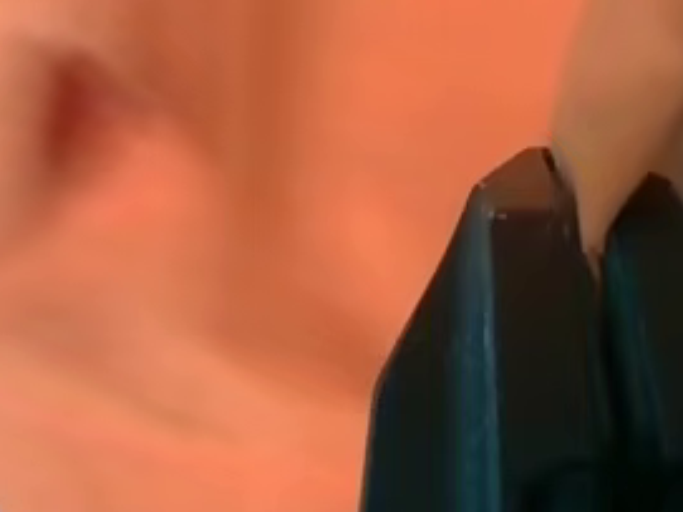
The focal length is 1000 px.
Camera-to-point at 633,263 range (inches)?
2.8 inches
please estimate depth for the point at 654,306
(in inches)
2.7 inches
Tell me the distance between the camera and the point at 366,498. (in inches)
2.5 inches
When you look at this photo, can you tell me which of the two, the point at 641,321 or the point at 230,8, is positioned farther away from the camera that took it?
The point at 230,8
